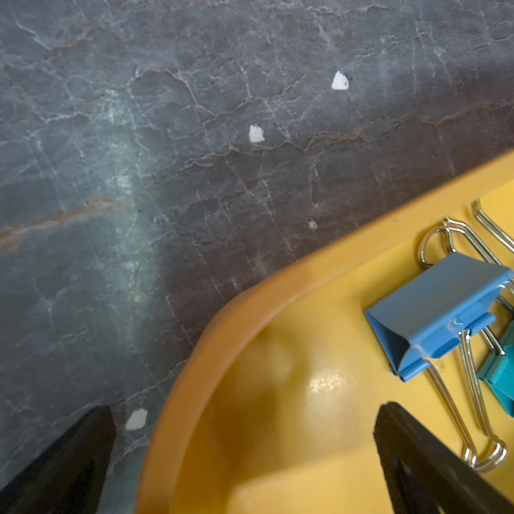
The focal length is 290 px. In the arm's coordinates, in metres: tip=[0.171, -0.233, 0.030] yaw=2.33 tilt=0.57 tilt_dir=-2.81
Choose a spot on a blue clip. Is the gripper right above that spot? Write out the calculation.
Blue clip: pixel (417, 320)
Where the gripper would land: (233, 392)
Error right in the picture ≈ 0.069 m
Error up in the picture ≈ 0.027 m
Picture right, in the arm's axes = (cos(yaw), sin(yaw)) = (cos(2.33), sin(2.33)) = (-0.688, 0.725)
Picture up, in the arm's axes = (-sin(yaw), cos(yaw)) = (-0.725, -0.688)
Move = error right × picture right + error up × picture up = 0.069 × (-0.688, 0.725) + 0.027 × (-0.725, -0.688) = (-0.067, 0.031) m
Target = tip + move = (0.171, -0.233) + (-0.067, 0.031) = (0.104, -0.202) m
Length of the move = √((-0.067)² + 0.031²) = 0.074 m
Lined up (within 0.02 m)? 0.074 ≥ 0.02, so no
